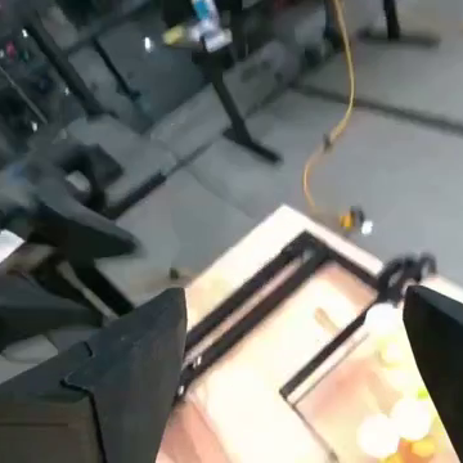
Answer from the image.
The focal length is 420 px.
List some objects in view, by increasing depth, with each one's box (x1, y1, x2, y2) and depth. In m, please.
- white ball: [390, 397, 433, 441], 0.294 m
- white ball: [358, 414, 400, 459], 0.295 m
- white ball: [364, 302, 400, 336], 0.357 m
- yellow extension cord: [302, 0, 355, 216], 2.509 m
- black metal frame: [197, 51, 282, 165], 2.756 m
- black metal frame: [360, 0, 440, 48], 2.976 m

